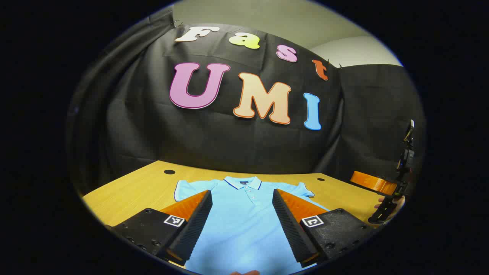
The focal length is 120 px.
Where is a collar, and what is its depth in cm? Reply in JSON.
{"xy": [253, 183], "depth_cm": 51.1}
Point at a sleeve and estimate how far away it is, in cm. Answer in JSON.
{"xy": [187, 189], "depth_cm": 36.1}
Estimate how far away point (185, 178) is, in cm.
47.1
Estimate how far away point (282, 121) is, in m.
0.66
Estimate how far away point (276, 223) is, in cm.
23.7
